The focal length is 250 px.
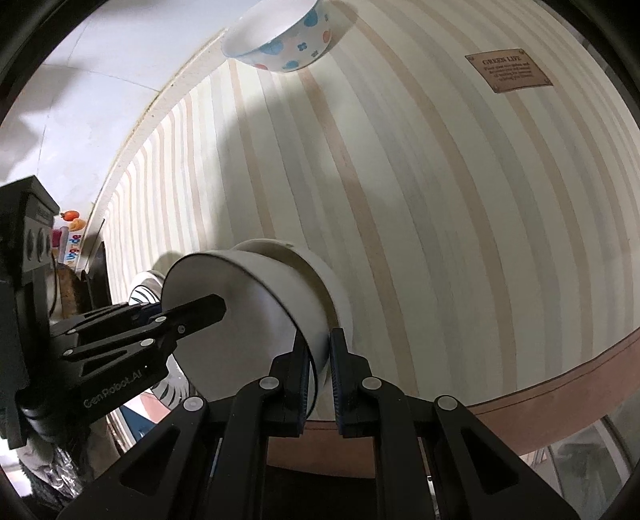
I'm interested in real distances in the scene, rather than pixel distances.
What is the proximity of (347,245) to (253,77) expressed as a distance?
219mm

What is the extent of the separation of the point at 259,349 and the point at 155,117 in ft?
1.299

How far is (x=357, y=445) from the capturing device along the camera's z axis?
0.186 meters

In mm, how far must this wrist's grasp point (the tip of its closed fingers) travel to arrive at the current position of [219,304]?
71

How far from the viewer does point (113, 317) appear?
12.1 cm

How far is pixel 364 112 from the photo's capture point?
0.160 metres

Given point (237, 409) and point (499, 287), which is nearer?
point (237, 409)

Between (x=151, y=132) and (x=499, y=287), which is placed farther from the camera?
(x=151, y=132)

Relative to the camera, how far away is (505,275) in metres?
0.128

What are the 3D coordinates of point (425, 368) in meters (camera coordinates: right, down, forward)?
(0.077, 0.071, 0.157)

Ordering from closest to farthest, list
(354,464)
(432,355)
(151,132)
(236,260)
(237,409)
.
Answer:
1. (237,409)
2. (236,260)
3. (432,355)
4. (354,464)
5. (151,132)

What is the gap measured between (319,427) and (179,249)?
0.841 ft

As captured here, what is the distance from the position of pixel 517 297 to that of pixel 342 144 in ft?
0.555

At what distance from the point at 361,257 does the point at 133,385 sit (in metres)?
0.159

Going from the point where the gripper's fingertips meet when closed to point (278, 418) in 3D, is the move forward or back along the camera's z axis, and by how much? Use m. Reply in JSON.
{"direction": "back", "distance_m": 0.065}

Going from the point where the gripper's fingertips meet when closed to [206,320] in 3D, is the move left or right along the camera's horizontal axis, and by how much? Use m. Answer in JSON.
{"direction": "left", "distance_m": 0.070}

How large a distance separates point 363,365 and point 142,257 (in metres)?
0.392

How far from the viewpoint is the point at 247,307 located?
0.549 ft

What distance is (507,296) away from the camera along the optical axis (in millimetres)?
128

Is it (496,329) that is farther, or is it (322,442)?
(322,442)

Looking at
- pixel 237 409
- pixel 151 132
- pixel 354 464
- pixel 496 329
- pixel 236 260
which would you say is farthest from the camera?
pixel 151 132

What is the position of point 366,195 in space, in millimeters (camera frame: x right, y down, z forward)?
(34, -54, 168)

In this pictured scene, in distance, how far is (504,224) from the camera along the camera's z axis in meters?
0.126

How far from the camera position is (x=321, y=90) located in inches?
6.81

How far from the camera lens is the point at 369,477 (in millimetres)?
182

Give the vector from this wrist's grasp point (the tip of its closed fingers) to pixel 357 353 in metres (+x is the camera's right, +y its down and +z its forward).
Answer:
(0.029, 0.027, 0.051)

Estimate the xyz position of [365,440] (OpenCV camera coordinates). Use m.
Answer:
(0.042, 0.154, 0.182)
